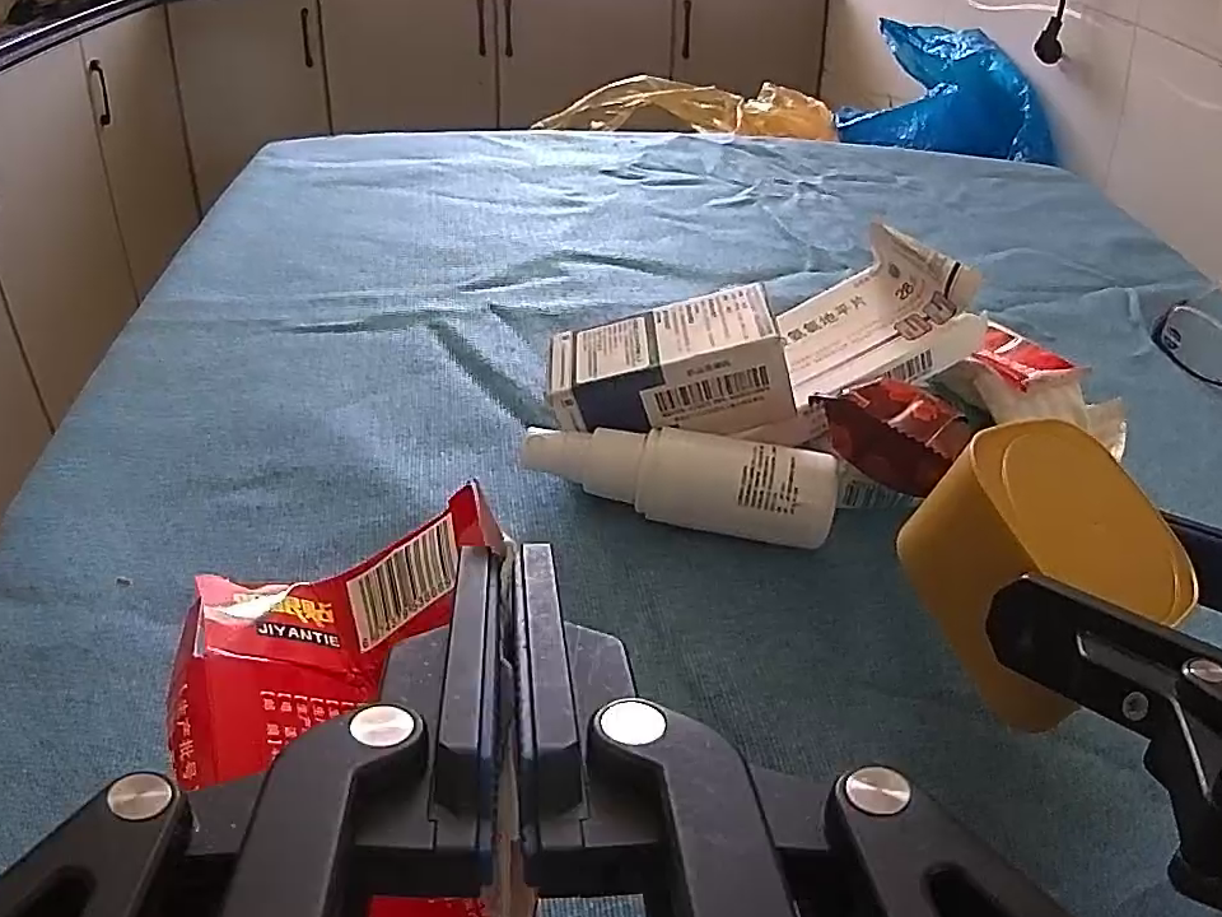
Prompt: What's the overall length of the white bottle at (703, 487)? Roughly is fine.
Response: 10 cm

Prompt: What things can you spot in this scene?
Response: Boxes, a white bottle, wrappers, a yellow container, plastic bags, cabinets, grippers

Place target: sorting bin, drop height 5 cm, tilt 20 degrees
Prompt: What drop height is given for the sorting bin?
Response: 5 cm

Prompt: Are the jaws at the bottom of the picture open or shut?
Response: Closed, or nearly so

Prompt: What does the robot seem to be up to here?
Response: It seems to be picking up or sorting items on a table.

